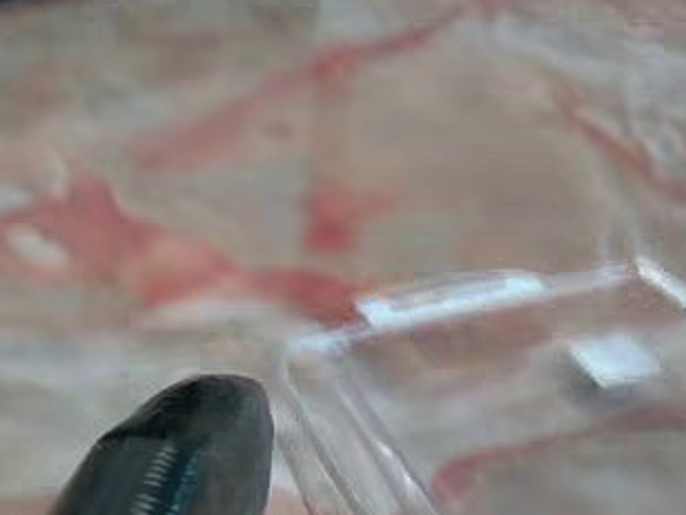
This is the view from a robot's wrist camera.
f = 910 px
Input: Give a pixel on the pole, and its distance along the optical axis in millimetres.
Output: No pole in view, so I can't say.
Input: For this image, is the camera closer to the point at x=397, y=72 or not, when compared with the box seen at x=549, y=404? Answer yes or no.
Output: no
